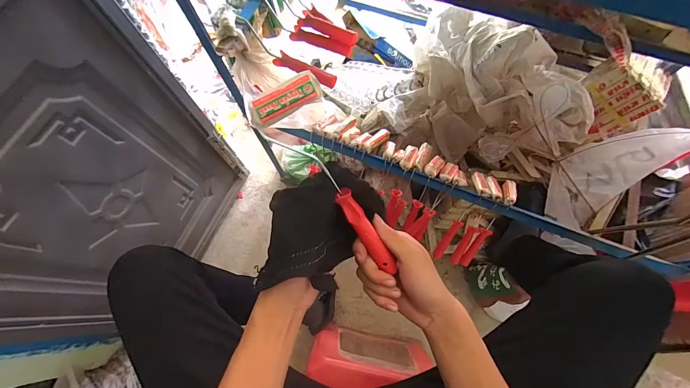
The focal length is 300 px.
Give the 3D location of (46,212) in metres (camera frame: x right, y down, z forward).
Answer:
(-0.547, 0.035, 0.556)

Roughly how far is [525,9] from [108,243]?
103.0 centimetres

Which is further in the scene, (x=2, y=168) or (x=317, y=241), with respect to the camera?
(x=2, y=168)

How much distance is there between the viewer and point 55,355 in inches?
28.37

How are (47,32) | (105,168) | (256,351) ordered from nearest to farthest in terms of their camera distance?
(256,351)
(47,32)
(105,168)

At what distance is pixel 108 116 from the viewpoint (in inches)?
23.36

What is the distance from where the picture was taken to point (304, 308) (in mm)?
323

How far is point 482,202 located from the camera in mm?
630

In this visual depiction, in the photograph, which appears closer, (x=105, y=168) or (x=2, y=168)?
(x=2, y=168)

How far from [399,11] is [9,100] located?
1024 mm

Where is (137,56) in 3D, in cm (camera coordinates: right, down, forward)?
(-39.9, -26.5, 58.5)

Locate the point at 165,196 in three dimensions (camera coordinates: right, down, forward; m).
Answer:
(-0.485, 0.007, 0.822)

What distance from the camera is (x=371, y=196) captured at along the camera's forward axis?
0.32m

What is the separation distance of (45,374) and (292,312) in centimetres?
81.8

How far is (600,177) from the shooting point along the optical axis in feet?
2.44

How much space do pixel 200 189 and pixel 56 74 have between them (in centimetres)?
48.9

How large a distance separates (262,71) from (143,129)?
294mm

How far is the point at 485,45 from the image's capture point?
2.315ft

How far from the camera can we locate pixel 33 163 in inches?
19.92

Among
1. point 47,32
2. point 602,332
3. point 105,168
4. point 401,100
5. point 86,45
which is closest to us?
point 602,332

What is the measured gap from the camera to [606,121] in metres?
0.81

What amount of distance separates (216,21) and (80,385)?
3.064 feet

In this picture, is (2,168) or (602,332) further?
(2,168)
